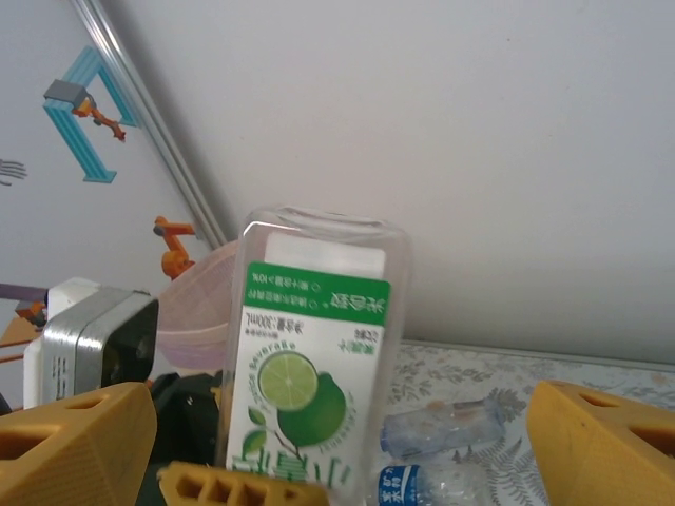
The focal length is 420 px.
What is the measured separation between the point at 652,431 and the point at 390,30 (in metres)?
0.591

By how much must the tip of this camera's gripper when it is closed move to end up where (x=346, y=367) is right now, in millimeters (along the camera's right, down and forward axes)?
(2, 7, 55)

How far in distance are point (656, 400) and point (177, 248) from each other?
84.2cm

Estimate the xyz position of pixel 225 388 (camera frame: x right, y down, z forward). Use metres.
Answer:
(-0.044, 0.053, 0.160)

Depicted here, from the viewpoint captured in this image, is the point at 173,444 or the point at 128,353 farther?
the point at 173,444

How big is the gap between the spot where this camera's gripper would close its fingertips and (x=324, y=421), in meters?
0.066

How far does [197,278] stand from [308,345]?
565 mm

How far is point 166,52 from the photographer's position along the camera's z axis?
0.797m

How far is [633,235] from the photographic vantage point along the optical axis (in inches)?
20.91

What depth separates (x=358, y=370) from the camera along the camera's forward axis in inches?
5.87

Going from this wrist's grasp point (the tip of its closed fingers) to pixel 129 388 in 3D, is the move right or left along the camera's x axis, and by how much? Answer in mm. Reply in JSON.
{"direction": "left", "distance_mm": 45}

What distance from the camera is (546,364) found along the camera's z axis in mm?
626

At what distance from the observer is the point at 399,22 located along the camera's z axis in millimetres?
549

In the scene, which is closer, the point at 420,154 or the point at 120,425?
the point at 120,425

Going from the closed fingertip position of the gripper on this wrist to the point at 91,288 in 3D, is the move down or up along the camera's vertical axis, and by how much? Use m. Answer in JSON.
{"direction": "up", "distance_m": 0.019}

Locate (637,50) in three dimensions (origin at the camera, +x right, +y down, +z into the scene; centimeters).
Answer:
(31.5, -21.3, 43.4)

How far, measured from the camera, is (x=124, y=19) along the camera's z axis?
0.781 m

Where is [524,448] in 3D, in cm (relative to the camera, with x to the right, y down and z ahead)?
(23.7, 25.1, 52.6)

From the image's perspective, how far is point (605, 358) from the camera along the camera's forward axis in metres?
0.612

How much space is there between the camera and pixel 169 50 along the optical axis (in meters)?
0.789

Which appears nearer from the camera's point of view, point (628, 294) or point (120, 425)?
point (120, 425)

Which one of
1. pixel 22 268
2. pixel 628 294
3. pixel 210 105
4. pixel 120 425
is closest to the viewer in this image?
pixel 120 425

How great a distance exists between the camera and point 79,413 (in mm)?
76

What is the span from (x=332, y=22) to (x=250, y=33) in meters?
0.162

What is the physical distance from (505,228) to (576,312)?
17.1 cm

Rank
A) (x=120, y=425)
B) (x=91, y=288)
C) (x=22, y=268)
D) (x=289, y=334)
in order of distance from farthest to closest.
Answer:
(x=22, y=268) > (x=91, y=288) > (x=289, y=334) > (x=120, y=425)

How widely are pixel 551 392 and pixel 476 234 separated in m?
0.595
